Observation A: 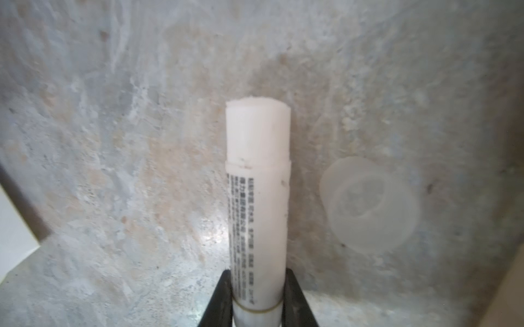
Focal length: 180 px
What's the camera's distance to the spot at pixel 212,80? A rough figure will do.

Approximately 0.08 m.

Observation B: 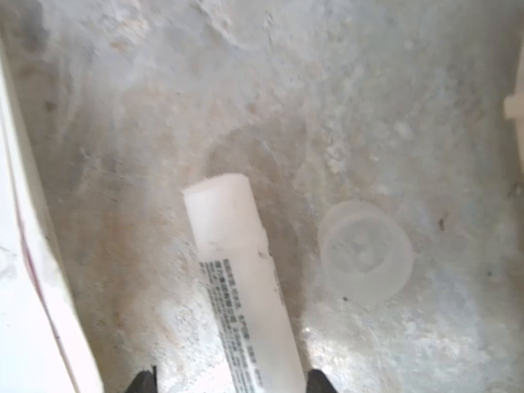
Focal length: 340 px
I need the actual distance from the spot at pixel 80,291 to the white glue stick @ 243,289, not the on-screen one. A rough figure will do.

I'd say 0.08 m.

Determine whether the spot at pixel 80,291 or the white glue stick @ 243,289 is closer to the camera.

That's the white glue stick @ 243,289.

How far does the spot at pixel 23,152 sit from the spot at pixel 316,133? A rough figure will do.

Roughly 0.13 m.

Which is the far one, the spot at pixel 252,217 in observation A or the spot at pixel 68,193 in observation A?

The spot at pixel 68,193 in observation A.

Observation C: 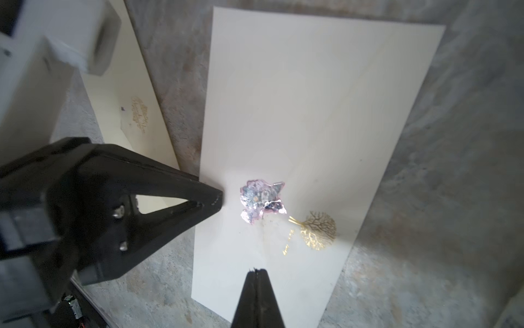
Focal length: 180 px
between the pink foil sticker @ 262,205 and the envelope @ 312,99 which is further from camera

The pink foil sticker, by depth.

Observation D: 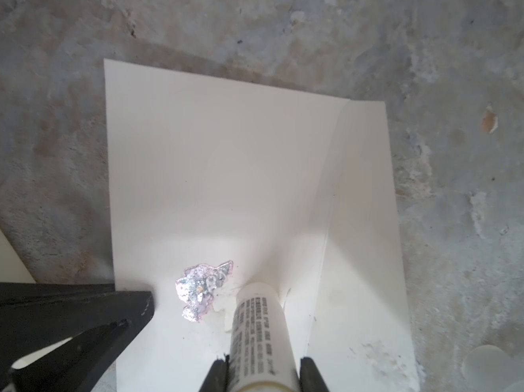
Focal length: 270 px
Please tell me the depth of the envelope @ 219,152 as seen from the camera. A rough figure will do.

Approximately 0.14 m.

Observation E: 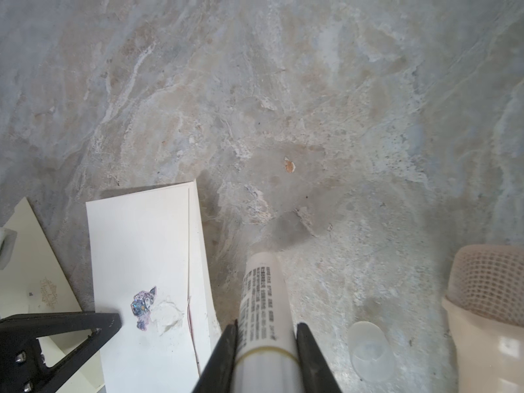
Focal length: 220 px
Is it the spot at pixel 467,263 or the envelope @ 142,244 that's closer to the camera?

Pretty sure it's the spot at pixel 467,263.

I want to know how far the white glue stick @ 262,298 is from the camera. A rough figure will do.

Around 0.10 m.

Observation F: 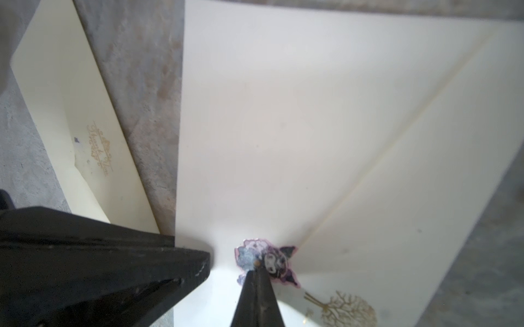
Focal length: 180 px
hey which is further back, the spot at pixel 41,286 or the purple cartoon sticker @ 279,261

I think the purple cartoon sticker @ 279,261.

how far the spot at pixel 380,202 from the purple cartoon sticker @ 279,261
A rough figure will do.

0.05 m

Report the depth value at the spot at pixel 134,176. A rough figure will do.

That's 0.12 m.

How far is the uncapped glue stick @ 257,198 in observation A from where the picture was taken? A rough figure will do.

I'd estimate 0.06 m.

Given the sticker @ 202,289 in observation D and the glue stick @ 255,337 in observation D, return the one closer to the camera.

the glue stick

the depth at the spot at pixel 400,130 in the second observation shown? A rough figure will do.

That's 0.12 m.

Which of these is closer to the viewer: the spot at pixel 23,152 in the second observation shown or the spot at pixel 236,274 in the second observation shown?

Closer: the spot at pixel 236,274 in the second observation shown

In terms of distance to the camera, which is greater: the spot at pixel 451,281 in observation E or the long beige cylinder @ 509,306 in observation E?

The farther one is the spot at pixel 451,281 in observation E.

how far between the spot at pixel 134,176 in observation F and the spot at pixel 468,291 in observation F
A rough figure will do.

Around 0.17 m, point to point.

